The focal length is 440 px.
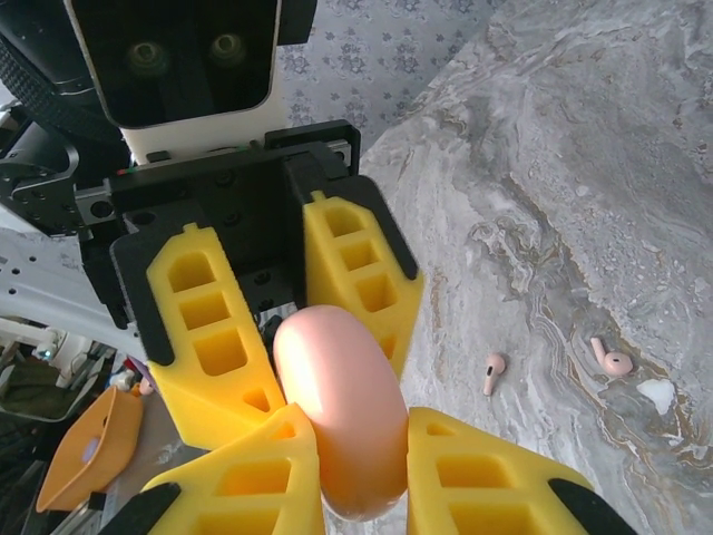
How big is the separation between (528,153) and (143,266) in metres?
0.42

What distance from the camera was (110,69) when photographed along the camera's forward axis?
97mm

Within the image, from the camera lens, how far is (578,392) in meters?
0.30

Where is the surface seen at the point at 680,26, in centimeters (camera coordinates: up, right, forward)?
(21.4, 28.5, 38.2)

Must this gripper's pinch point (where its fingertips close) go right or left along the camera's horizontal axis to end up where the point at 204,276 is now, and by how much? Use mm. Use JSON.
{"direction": "left", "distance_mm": 42}

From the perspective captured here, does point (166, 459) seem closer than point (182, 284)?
No

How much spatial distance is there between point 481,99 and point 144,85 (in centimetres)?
50.9

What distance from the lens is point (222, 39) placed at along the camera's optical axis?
0.331 feet

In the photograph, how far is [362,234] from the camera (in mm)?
127

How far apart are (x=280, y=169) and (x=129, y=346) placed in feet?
1.26

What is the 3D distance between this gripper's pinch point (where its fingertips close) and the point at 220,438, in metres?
0.04

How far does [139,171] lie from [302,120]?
0.60m

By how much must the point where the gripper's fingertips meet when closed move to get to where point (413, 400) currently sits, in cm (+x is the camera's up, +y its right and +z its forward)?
(-8.5, 5.0, 30.2)

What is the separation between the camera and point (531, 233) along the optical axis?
39.0cm

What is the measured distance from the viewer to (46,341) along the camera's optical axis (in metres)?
1.25

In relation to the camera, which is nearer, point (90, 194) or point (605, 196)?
point (90, 194)

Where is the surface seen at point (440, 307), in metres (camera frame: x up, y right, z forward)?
(-0.038, 0.081, 0.427)

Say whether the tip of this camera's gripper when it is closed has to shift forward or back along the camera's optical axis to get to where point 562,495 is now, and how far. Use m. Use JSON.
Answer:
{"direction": "back", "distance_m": 0.035}

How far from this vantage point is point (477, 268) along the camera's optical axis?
0.42 meters

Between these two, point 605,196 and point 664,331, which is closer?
point 664,331

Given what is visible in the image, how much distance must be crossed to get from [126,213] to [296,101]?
0.60 m

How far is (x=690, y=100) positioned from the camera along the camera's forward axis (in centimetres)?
34.2

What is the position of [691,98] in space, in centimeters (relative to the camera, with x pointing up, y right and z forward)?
(13.5, 26.5, 34.2)

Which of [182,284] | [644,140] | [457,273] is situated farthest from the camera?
[457,273]

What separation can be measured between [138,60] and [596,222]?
350 mm

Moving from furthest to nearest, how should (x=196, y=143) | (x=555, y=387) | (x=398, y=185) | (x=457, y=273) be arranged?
(x=398, y=185), (x=457, y=273), (x=555, y=387), (x=196, y=143)

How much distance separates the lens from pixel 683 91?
1.147 feet
